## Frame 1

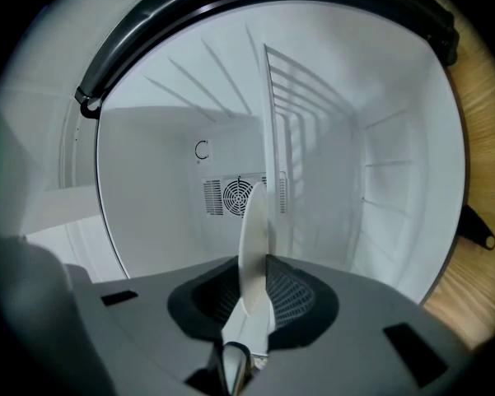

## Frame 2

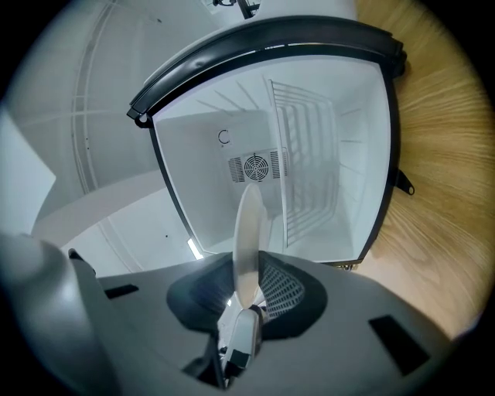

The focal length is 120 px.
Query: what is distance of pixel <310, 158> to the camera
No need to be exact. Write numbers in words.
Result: Thirty-one centimetres.
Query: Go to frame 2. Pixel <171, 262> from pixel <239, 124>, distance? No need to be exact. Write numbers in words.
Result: Three hundred twenty-eight centimetres.
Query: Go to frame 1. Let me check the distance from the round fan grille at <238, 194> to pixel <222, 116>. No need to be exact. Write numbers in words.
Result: Sixteen centimetres.
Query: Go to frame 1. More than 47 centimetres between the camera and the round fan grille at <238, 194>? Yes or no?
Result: No.
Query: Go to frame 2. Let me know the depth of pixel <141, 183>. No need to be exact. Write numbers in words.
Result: Eighty-two centimetres.
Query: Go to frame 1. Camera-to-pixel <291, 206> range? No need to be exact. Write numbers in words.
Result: Twenty-five centimetres.
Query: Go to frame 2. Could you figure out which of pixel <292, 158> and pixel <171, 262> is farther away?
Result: Pixel <171, 262>.
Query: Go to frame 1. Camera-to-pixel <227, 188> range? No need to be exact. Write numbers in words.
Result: Twenty-eight centimetres.
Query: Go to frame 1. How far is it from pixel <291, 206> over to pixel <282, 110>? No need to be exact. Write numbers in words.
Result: Nineteen centimetres.
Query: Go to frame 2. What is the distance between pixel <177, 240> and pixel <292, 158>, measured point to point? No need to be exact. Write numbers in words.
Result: Three hundred twenty-one centimetres.
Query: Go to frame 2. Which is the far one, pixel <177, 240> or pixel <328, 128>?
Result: Pixel <177, 240>.
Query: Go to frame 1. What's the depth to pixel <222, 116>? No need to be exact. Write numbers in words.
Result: Twenty-one centimetres.
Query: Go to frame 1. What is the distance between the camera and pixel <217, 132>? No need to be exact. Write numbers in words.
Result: Twenty-six centimetres.
